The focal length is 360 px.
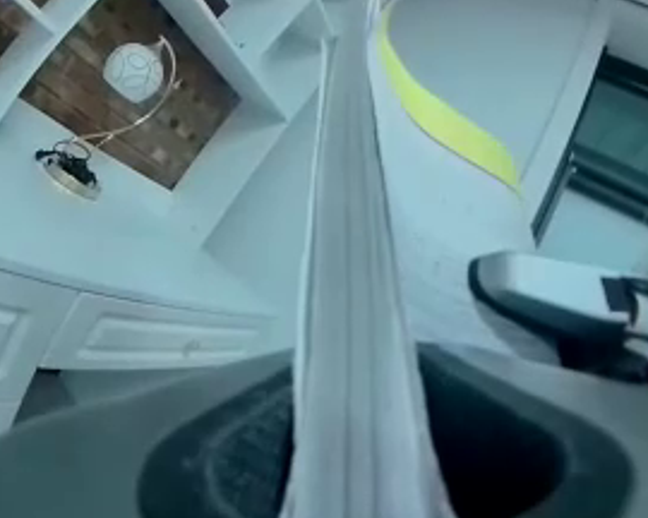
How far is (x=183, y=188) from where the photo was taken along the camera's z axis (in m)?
1.28

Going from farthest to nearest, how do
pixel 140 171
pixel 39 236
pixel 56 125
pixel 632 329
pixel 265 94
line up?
pixel 140 171 → pixel 265 94 → pixel 56 125 → pixel 39 236 → pixel 632 329

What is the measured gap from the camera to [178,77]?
1.09 meters

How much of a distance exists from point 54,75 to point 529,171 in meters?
1.60

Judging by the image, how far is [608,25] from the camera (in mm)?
1162

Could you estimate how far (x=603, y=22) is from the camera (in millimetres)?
1170

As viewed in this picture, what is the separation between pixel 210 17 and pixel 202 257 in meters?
0.70

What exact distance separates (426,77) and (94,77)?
1290mm

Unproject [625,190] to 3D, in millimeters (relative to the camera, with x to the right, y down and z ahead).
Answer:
(1394, -247, 1330)

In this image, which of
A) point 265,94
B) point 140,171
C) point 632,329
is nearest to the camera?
point 632,329

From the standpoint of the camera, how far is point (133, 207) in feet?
3.43

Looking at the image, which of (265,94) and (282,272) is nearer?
(265,94)

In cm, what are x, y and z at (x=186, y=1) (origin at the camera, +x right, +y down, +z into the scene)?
(-36.3, -60.8, 72.1)

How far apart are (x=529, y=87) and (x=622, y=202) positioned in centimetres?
73.1

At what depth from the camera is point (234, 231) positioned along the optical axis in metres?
1.37

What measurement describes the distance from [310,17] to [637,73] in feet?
6.15

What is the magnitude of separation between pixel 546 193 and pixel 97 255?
139.1 cm

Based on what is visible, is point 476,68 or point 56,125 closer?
point 56,125

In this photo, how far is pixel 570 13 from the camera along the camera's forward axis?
123.5 cm

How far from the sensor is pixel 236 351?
0.97m

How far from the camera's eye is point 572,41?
3.993 ft

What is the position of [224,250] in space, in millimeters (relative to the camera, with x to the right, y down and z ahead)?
(-373, -24, 1368)

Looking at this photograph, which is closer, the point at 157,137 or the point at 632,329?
the point at 632,329
